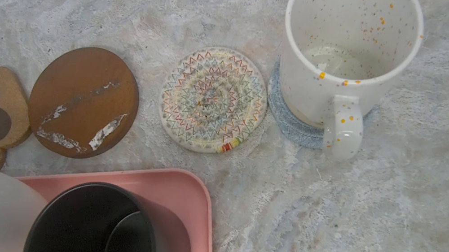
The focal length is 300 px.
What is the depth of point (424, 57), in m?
0.305
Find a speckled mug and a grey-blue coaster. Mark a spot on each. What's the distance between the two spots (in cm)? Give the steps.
Speckled mug: pixel (354, 10), depth ≈ 24.8 cm
Grey-blue coaster: pixel (303, 133), depth ≈ 28.7 cm
Offset in the image plane ≈ 9.8 cm
Depth offset = 28.7 − 24.8 = 3.9 cm
Distance = √(offset in the image plane² + depth offset²) = √(9.8² + 3.9²) = 10.5 cm
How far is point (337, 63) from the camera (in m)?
0.290
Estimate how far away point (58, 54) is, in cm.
33.5
